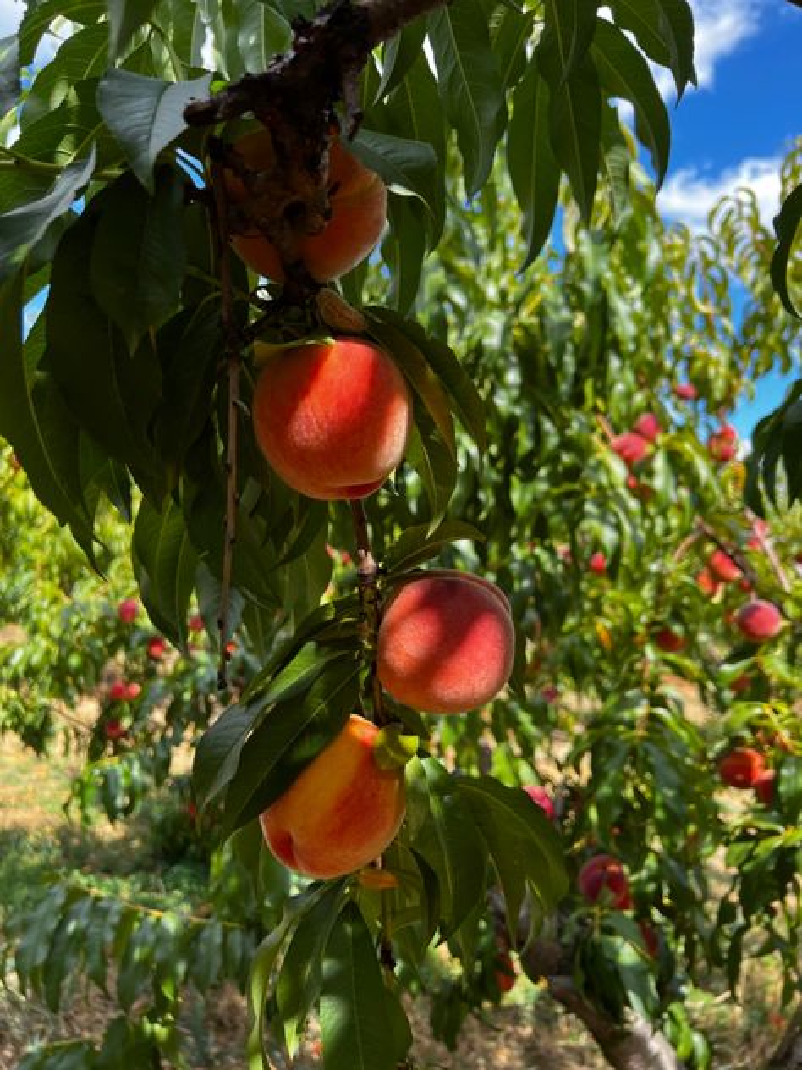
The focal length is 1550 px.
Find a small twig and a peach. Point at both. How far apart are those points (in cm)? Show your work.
Small twig: at (236, 403), depth: about 63.3 cm
Peach: at (337, 808), depth: about 69.5 cm
Offset across the image: about 18.1 cm
Depth offset = 69.5 - 63.3 = 6.2 cm
Straight-line distance = sqrt(offset across the image^2 + depth offset^2) = sqrt(18.1^2 + 6.2^2) = 19.1 cm
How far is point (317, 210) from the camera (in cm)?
63.1
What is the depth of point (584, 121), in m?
0.792
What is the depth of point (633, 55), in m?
0.816
